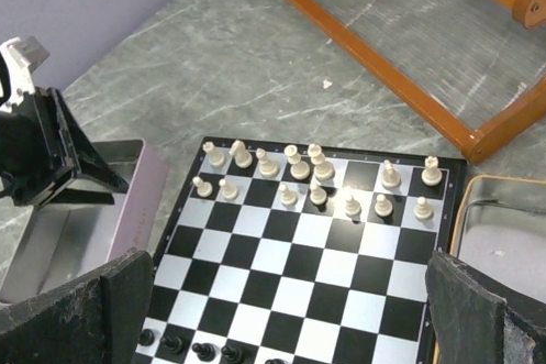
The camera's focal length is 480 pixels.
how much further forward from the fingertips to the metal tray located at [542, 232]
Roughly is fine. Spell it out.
One hundred sixty millimetres
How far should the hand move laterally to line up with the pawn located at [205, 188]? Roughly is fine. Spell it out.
Left by ninety-nine millimetres
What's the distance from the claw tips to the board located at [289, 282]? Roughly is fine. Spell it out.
Two hundred seventy-nine millimetres
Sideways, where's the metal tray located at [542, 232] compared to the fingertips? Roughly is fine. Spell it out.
Right by two hundred four millimetres
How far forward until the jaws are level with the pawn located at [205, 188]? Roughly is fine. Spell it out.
Two hundred forty-eight millimetres
